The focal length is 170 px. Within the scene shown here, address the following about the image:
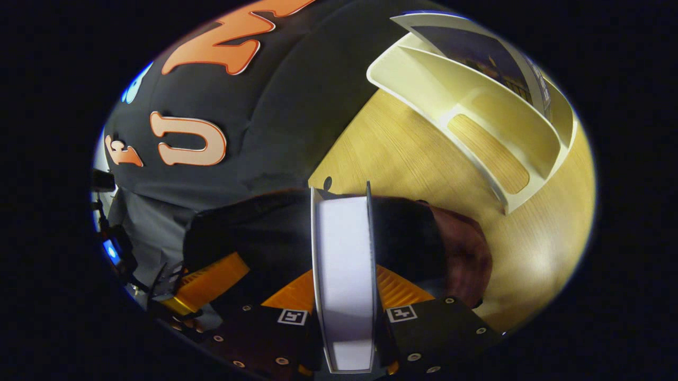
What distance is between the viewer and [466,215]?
20.8 centimetres

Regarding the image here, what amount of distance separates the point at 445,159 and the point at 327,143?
17.00 inches

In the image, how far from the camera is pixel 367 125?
457 millimetres

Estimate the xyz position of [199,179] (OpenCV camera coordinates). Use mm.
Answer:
(-580, -74, 527)

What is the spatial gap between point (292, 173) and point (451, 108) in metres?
0.61

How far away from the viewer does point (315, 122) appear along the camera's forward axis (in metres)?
0.48

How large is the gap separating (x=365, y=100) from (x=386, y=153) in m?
0.24

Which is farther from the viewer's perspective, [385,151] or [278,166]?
[278,166]

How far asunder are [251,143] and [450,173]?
533 millimetres

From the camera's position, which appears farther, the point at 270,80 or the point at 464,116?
the point at 270,80

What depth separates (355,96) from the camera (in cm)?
43.2

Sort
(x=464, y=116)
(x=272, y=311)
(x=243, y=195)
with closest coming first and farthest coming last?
(x=272, y=311), (x=464, y=116), (x=243, y=195)

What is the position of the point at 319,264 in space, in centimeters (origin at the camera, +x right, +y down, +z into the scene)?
(-1.5, 5.4, 10.8)

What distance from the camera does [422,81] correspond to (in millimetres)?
181

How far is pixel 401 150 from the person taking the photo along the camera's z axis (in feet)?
1.12

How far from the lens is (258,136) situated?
44.8cm

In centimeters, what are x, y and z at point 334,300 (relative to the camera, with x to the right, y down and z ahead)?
(-0.4, 8.0, 9.4)

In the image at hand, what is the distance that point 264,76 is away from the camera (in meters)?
0.28

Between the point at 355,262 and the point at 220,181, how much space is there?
713mm

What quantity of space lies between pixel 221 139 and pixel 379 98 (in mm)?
495

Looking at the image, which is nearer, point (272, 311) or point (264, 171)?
point (272, 311)

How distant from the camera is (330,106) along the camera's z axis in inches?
17.33

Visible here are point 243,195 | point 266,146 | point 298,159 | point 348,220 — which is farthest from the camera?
point 243,195
